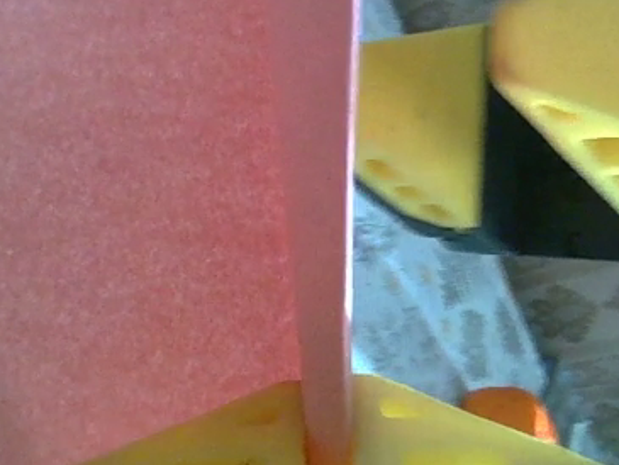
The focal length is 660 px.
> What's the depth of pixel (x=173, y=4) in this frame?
I'd estimate 10.6 centimetres.
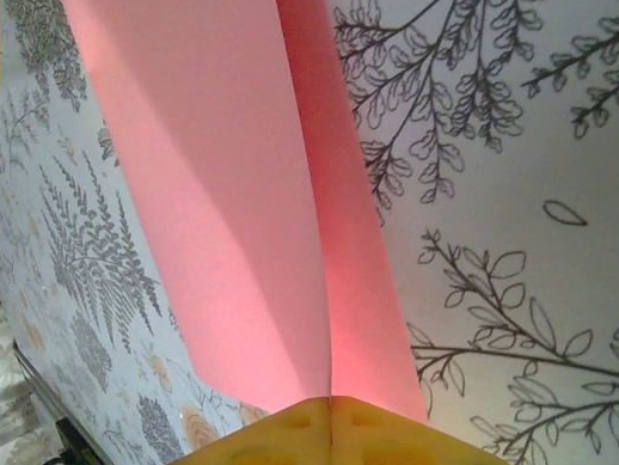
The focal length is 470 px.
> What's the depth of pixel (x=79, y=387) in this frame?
I'd estimate 36.3 centimetres.
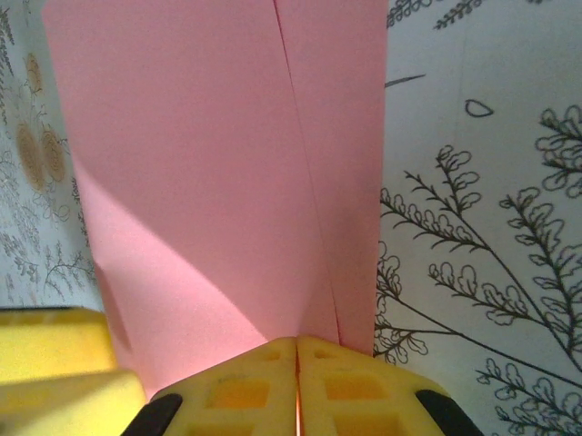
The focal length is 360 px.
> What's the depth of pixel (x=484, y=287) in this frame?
I'd estimate 6.0 centimetres.
